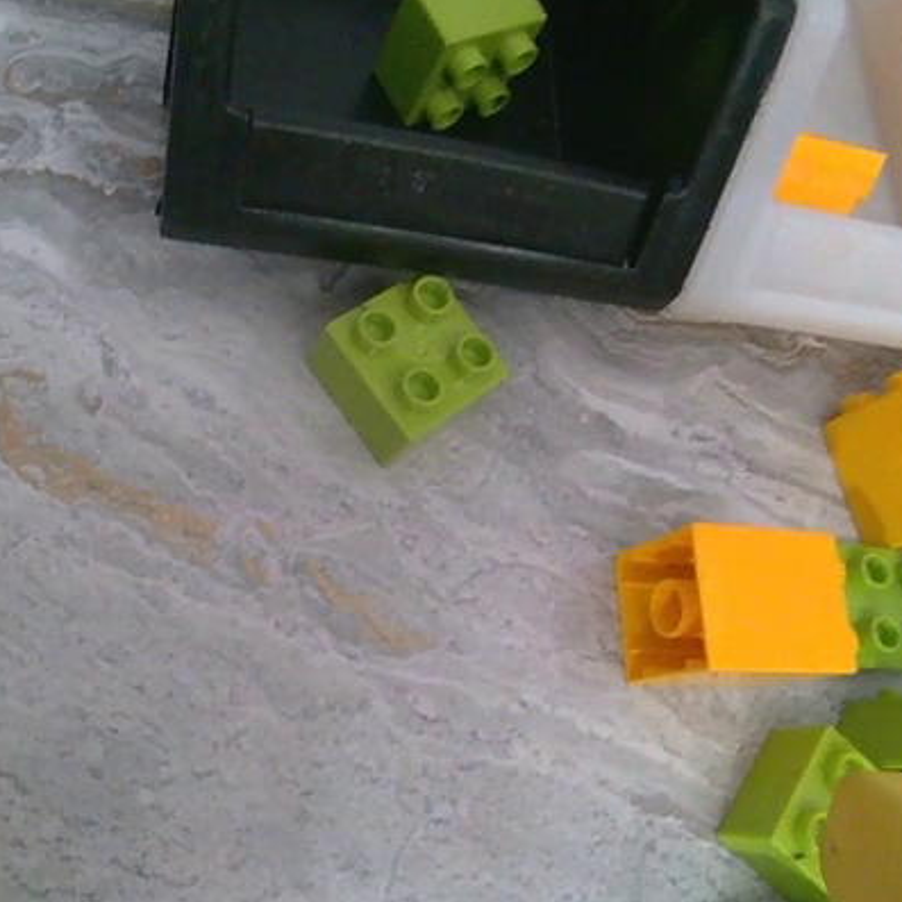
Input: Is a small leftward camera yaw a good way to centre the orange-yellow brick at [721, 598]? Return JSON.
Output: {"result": "no"}
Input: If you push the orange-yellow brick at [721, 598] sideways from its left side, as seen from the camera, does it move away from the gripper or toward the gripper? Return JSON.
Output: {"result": "away from the gripper"}
